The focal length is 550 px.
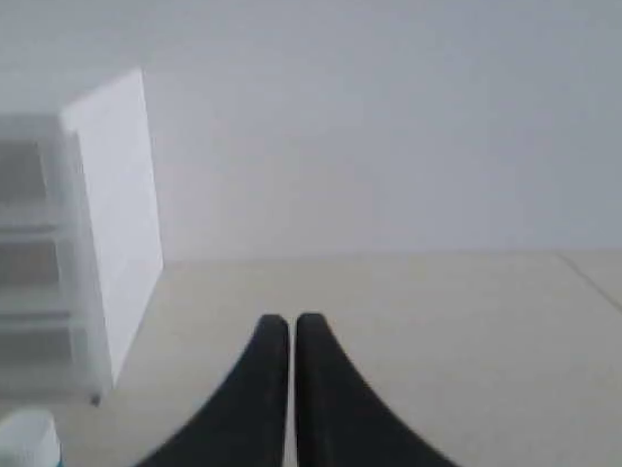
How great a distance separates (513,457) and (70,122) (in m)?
0.400

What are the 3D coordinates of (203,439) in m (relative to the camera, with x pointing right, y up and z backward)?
(-0.014, -0.026, -0.072)

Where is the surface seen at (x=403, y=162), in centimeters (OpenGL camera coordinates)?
(11.1, 8.5, -66.5)

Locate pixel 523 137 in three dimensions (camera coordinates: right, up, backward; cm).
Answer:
(25.1, 11.3, -66.0)

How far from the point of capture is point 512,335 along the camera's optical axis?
0.554 metres

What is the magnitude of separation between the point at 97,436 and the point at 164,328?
0.493 feet

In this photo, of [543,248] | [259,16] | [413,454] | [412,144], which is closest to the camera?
[413,454]

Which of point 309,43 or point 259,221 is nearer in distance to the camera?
point 309,43

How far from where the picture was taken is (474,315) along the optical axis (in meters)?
0.590

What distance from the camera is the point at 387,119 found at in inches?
25.26

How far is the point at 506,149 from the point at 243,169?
315 mm

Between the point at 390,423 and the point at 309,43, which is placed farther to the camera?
the point at 309,43

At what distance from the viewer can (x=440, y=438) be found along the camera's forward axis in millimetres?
432

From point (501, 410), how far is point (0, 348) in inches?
16.51

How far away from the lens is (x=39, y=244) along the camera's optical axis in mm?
439

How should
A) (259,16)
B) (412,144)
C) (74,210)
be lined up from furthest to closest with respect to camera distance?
(412,144), (259,16), (74,210)

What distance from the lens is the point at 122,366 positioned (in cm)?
51.9

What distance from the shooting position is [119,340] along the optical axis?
0.512 metres

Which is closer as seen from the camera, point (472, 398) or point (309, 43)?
point (472, 398)

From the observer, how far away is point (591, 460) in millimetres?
409

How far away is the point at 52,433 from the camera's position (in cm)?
35.1

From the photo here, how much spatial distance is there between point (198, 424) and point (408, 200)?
628 millimetres

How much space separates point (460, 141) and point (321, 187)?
0.570 ft
